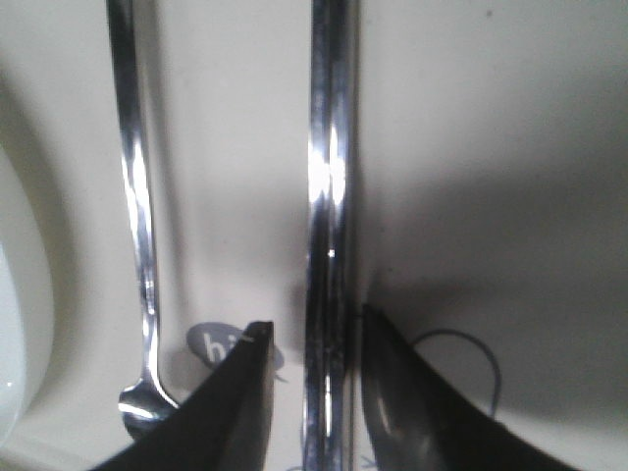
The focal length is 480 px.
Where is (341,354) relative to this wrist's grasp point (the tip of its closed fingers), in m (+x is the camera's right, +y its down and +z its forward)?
(0.005, 0.002, 0.011)

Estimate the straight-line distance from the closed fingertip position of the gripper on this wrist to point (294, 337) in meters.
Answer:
0.020

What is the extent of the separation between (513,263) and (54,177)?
0.420 feet

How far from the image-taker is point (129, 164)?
0.132 metres

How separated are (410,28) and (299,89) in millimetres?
27

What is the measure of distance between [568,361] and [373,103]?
73 millimetres

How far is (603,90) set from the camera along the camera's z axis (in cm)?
9.1

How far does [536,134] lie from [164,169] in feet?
0.301

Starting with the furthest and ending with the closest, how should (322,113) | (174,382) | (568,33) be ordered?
(174,382) → (322,113) → (568,33)

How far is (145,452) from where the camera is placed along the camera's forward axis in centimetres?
6.5

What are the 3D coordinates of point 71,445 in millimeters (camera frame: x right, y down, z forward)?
(-93, 86, 189)

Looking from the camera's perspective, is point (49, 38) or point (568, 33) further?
point (49, 38)

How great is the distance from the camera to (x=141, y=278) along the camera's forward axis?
145mm

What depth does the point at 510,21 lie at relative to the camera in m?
0.093

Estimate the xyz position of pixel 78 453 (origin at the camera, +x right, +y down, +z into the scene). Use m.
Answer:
(-0.091, 0.089, 0.190)

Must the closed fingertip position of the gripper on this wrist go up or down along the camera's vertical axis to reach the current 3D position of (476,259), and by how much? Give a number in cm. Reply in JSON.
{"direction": "up", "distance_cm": 2.4}

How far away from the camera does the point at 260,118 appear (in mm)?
117

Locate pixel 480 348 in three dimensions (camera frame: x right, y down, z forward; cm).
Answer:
(4.1, 3.0, 11.7)

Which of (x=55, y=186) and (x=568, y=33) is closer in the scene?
(x=568, y=33)

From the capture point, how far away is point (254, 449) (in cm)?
8.9

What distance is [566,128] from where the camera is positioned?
9.6 cm

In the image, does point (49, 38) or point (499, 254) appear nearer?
point (499, 254)

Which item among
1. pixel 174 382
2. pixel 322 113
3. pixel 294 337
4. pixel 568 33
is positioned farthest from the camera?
pixel 174 382

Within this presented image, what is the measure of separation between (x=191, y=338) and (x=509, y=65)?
0.113m

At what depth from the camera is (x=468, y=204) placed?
0.107 m

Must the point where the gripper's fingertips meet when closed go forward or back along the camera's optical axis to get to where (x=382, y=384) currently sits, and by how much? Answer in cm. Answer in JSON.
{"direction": "back", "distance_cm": 2.3}

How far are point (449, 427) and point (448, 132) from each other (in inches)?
2.35
